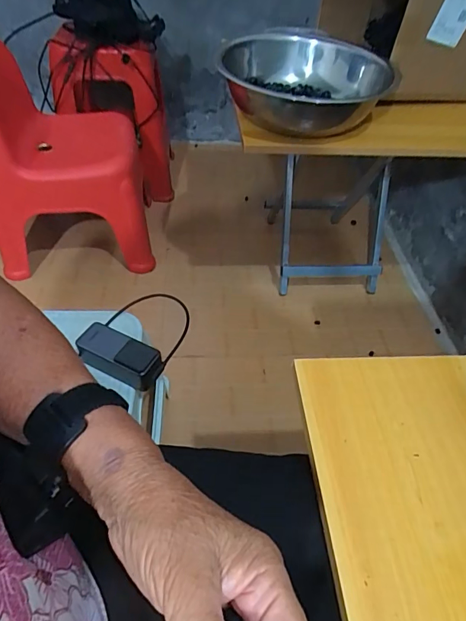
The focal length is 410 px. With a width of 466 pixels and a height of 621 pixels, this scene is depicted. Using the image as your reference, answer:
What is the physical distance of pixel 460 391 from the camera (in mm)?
398

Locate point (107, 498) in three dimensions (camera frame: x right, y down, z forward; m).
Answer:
(-0.071, 0.105, 0.231)

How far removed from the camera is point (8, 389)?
0.26m

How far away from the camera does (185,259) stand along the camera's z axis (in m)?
1.25

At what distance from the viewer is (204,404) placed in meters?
0.96

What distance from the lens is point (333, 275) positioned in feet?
3.95

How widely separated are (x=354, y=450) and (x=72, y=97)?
4.033 feet

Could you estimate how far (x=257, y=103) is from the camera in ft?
2.36

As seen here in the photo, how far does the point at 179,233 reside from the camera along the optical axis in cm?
136.9

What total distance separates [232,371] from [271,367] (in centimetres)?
9.7

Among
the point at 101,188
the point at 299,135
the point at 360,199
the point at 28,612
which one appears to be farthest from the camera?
the point at 360,199

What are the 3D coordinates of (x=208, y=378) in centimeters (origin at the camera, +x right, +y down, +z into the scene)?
(-5.8, 16.5, 99.6)

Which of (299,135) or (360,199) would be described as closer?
(299,135)

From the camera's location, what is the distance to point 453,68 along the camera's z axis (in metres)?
0.95

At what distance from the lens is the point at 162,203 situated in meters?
1.44

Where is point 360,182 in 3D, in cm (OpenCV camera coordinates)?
(41.1, -41.1, 132.7)

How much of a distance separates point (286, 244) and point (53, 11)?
0.85 metres

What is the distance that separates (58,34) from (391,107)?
895 mm

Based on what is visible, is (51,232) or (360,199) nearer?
(51,232)

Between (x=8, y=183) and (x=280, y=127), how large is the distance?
614mm

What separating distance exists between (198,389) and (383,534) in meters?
0.70

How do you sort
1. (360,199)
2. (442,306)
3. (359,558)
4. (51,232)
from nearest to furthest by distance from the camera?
(359,558), (442,306), (51,232), (360,199)

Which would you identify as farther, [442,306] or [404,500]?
[442,306]
